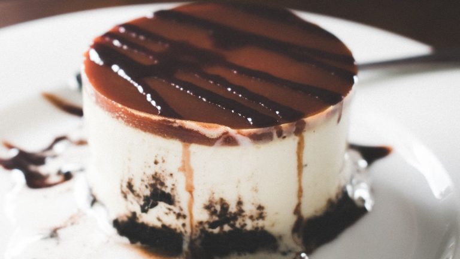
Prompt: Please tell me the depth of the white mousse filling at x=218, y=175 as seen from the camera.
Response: 0.237 m.

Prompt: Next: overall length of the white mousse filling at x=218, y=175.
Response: 0.073 m.

